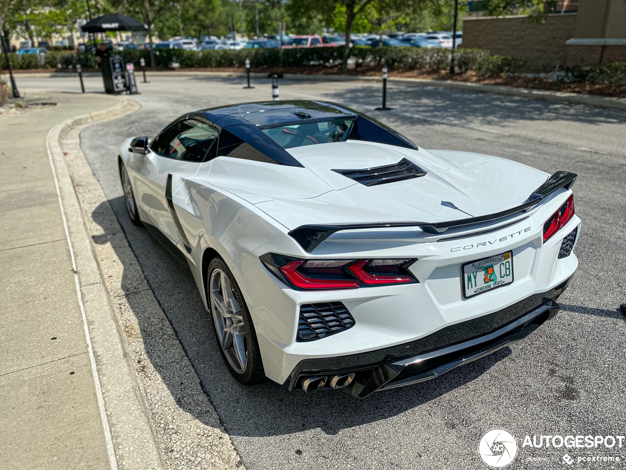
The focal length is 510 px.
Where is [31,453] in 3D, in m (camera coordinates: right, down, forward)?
(-1.35, 1.05, 2.45)

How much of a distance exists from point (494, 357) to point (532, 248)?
0.91 m

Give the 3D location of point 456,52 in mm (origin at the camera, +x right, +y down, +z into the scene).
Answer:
(5986, -7570, 21281)

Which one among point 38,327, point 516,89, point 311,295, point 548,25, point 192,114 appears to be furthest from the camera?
point 548,25

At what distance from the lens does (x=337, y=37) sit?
148 feet

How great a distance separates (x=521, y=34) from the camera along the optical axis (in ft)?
83.7

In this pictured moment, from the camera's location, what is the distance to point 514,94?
16094 millimetres

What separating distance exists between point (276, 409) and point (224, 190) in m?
1.33

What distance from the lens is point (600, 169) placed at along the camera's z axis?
7336 millimetres

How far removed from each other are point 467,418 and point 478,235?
3.36 feet

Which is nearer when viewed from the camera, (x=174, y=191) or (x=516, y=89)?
(x=174, y=191)

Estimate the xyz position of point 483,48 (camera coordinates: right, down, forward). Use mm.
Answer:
(9143, -9997, 27469)

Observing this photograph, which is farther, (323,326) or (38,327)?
(38,327)

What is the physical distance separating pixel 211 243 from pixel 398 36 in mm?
50218

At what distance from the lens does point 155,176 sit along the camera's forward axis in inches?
171

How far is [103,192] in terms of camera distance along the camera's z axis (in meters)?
7.14

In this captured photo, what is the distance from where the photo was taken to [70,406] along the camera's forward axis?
2.76 meters

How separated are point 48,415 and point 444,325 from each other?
211 cm

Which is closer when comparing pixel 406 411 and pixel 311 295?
pixel 311 295

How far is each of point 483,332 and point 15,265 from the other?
4.00 m

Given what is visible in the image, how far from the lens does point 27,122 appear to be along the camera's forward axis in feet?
41.5

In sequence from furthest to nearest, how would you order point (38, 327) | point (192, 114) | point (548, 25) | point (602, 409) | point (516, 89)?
point (548, 25)
point (516, 89)
point (192, 114)
point (38, 327)
point (602, 409)

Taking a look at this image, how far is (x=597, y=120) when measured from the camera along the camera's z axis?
11648mm
